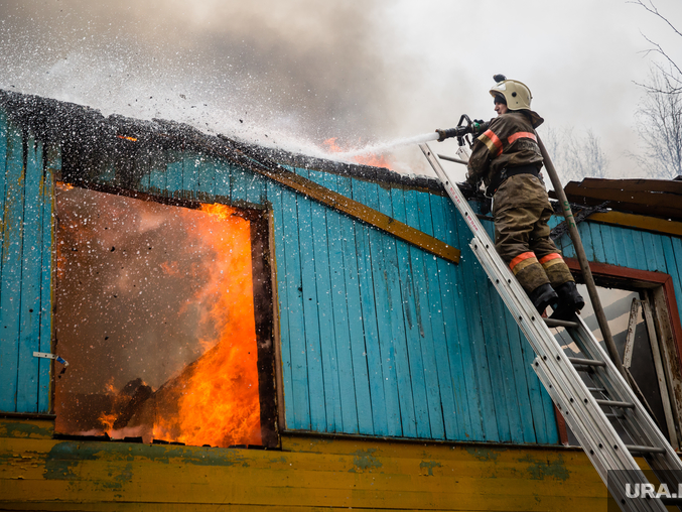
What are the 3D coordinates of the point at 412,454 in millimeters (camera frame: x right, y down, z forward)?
(597, 1652, 4788)

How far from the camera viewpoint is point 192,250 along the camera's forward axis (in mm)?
9256

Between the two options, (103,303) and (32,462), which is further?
(103,303)

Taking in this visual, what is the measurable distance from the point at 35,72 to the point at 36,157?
1.46m

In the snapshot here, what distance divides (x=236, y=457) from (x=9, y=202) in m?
2.47

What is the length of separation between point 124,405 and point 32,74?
5.21 m

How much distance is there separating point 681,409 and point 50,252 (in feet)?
21.2

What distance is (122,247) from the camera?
9244mm

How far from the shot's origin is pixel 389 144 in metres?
5.76

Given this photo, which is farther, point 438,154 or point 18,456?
point 438,154

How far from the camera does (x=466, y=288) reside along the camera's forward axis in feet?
18.8

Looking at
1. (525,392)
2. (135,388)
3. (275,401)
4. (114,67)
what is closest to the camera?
(275,401)

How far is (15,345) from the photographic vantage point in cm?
386

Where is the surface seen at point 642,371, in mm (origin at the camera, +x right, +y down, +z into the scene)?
(5139, 1967, 9775)

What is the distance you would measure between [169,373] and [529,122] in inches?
258

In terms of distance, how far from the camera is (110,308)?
8971mm

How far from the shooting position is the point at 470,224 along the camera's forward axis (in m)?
5.38

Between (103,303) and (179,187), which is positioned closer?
(179,187)

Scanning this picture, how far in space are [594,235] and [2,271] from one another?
5.97 metres

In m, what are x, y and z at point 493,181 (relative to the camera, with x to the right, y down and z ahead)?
(1.44, -0.70, 5.41)

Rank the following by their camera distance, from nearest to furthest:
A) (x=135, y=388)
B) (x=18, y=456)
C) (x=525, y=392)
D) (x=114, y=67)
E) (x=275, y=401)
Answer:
(x=18, y=456) → (x=275, y=401) → (x=525, y=392) → (x=135, y=388) → (x=114, y=67)

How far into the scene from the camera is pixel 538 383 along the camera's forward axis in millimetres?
5710

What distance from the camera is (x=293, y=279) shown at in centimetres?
497
